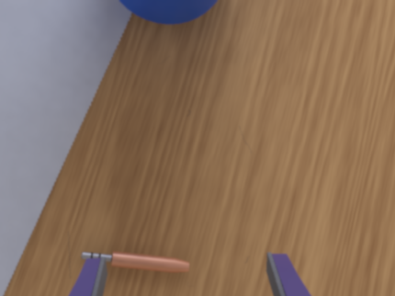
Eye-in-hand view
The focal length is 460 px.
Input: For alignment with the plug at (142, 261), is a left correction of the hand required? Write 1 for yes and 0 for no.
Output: 1
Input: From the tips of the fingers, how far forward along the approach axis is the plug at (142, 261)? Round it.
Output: Roughly 2 in.
